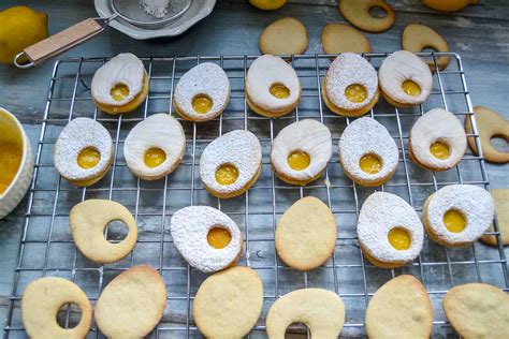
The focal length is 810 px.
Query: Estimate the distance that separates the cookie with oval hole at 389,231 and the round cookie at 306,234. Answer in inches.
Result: Roughly 2.8 in.
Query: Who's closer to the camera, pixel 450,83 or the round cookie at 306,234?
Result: The round cookie at 306,234 is nearer.
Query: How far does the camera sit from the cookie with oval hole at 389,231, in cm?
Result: Somewhere near 69.1 cm.
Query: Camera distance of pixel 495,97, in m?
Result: Roughly 0.800 m from the viewpoint.
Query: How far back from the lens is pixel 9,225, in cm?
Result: About 73.7 cm from the camera.
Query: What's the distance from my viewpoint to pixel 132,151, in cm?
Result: Somewhere near 73.2 cm.
